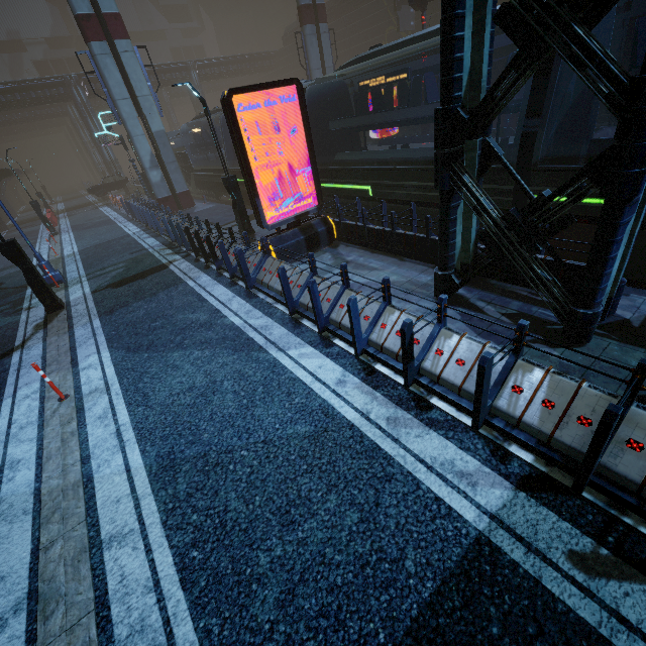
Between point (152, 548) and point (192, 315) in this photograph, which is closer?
point (152, 548)

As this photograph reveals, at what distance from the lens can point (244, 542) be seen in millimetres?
3830

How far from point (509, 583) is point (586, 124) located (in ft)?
31.2

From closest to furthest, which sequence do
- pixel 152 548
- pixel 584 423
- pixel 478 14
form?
pixel 584 423
pixel 152 548
pixel 478 14

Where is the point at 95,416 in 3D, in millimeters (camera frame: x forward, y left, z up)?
(6227, 4388, -1800)

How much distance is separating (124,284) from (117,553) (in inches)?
412

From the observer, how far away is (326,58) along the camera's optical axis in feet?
80.7

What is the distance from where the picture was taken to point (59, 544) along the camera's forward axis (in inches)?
166

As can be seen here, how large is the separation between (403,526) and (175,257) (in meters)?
13.4

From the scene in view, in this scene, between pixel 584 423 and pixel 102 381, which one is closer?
pixel 584 423

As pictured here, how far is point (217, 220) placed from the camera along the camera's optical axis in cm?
1805

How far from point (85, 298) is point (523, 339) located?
1353cm

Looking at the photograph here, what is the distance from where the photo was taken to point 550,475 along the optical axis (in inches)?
149

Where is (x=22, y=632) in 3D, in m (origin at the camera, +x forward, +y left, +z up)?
(3.52, 3.27, -3.37)

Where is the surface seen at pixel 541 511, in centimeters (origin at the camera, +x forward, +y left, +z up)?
(353, -239, -206)

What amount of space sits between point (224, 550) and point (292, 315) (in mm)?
5013

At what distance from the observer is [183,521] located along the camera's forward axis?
4.18 metres

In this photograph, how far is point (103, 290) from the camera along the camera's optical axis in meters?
12.1

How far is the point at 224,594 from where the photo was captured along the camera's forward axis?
344cm

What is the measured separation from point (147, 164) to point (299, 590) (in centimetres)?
2360

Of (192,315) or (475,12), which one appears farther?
(192,315)

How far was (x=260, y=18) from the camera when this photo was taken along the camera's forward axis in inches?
2616

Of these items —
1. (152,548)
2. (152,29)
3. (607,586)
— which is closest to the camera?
(607,586)
